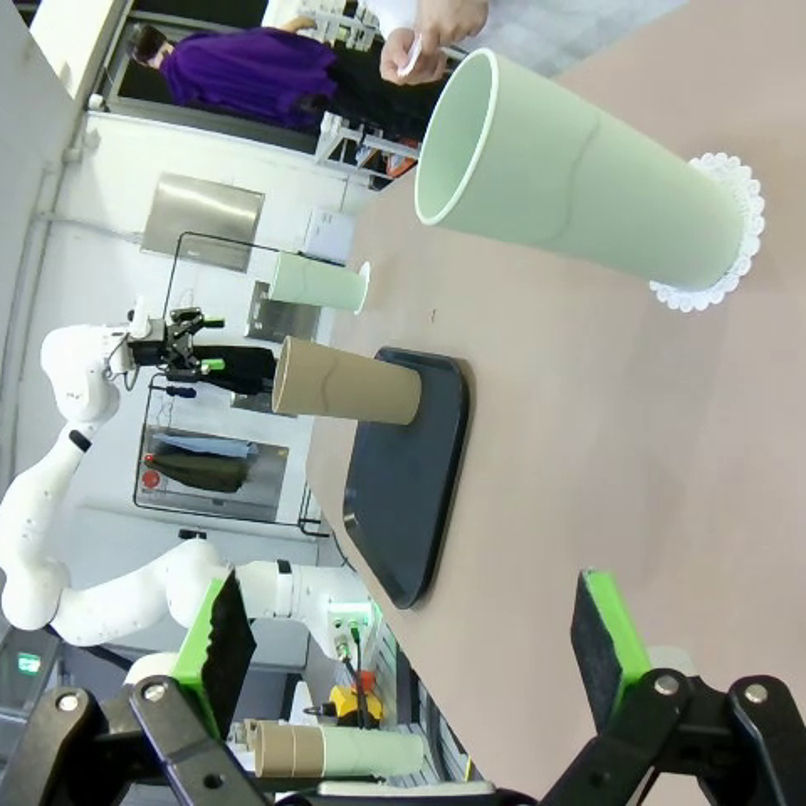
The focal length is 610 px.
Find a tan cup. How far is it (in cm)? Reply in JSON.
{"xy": [324, 382], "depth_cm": 64.1}
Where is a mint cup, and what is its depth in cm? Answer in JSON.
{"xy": [531, 167], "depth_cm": 22.9}
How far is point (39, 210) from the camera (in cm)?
358.7
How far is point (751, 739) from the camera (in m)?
0.08
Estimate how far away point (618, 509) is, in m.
0.35
